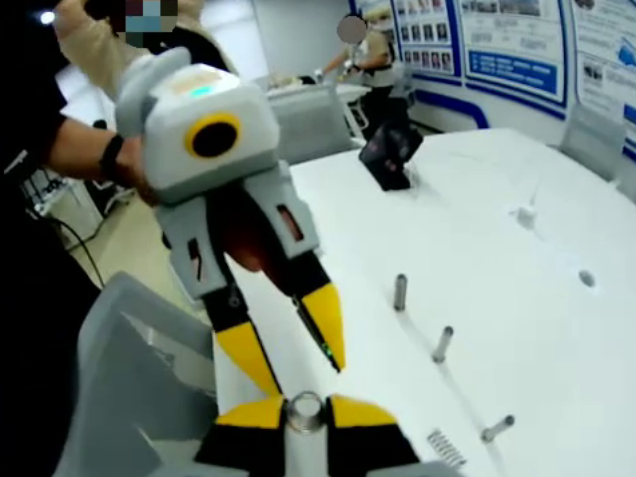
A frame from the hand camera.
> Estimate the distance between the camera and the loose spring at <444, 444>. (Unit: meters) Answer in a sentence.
From where the picture was taken, the loose spring at <444, 444> is about 0.203 metres away.
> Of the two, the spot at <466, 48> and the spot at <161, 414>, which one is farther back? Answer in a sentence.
Given the spot at <466, 48> and the spot at <161, 414>, the farther one from the lens is the spot at <466, 48>.
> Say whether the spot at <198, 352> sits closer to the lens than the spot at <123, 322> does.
No.
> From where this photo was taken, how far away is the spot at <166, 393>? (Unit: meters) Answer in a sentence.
The camera sees the spot at <166, 393> at a depth of 0.280 metres.
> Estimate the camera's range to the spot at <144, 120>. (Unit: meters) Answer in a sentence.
From the viewpoint of this photo, the spot at <144, 120> is 0.114 metres away.
